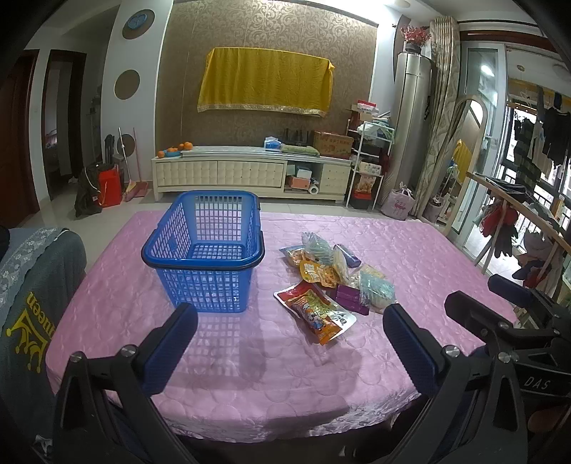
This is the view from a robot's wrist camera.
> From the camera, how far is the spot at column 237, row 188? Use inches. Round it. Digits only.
68
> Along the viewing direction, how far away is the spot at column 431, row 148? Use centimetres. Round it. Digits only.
165
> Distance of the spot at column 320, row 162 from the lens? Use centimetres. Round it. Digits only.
172
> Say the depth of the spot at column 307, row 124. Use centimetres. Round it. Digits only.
184
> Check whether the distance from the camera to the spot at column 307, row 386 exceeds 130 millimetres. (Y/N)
Y.
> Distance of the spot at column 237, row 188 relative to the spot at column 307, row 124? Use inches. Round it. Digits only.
35
